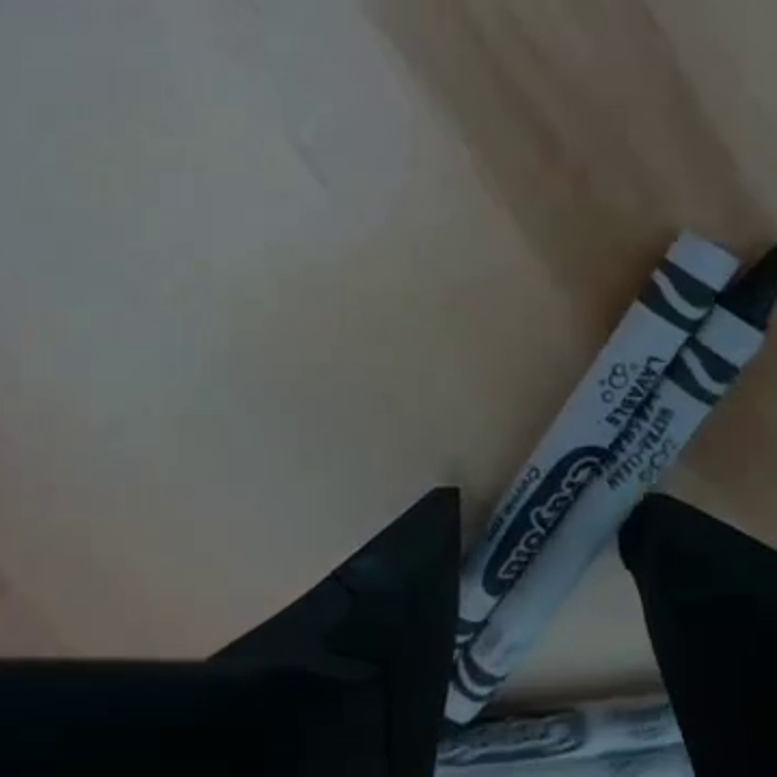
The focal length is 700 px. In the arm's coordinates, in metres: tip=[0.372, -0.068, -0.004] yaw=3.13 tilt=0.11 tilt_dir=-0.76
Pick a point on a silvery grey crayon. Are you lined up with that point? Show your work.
Silvery grey crayon: at (622, 456)
Where the gripper would land: (547, 509)
Gap right in the picture: about 0.010 m
Gap up in the picture: about 0.012 m
Picture right, in the arm's axes = (cos(yaw), sin(yaw)) = (cos(3.13), sin(3.13)) = (-1.000, 0.012)
Picture up, in the arm's axes = (-sin(yaw), cos(yaw)) = (-0.012, -1.000)
Move = gap right * picture right + gap up * picture up = 0.010 * (-1.000, 0.012) + 0.012 * (-0.012, -1.000) = (-0.010, -0.012) m
Target = tip + move = (0.372, -0.068) + (-0.010, -0.012) = (0.362, -0.080) m
Distance to move = sqrt((-0.010)^2 + (-0.012)^2) = 0.016 m
Lined up (within 0.02 m)? 0.016 < 0.02, so yes
